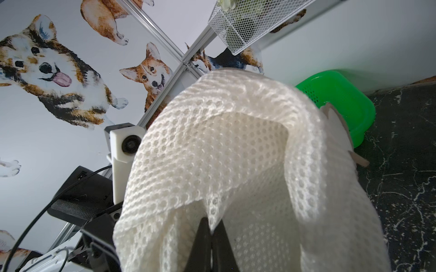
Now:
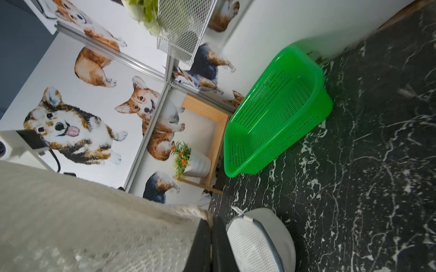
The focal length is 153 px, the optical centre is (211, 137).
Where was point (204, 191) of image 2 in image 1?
hidden
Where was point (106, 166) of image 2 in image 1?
[95, 132]
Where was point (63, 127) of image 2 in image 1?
[50, 70]
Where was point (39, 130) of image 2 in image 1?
[17, 64]
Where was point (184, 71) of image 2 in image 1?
[207, 57]
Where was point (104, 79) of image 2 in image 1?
[114, 33]
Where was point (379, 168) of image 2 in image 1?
[409, 206]
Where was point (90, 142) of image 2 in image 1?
[81, 99]
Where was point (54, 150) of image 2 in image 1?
[32, 95]
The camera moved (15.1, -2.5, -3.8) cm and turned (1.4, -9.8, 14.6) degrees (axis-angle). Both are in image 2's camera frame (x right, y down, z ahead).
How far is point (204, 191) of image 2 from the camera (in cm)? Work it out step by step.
In image 1: hidden, so can't triangulate
Depth by eye: about 85.8 cm
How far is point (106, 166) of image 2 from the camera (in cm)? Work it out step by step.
In image 1: (95, 132)
Lens distortion: small
Without the rotation = (95, 132) rotated by (-1.4, 9.8, -14.6) degrees = (134, 159)
Disparity in x = 134 - 106 = 28 px
Pixels from centre = 134 - 211 = -77 px
Depth = (focal length * move right - pixels from centre * move ahead) / disparity = (153 * 15.1 - (-77) * (-3.8)) / 28 = (2310.3 - 292.6) / 28 = 2017.7 / 28 = 72.1 cm
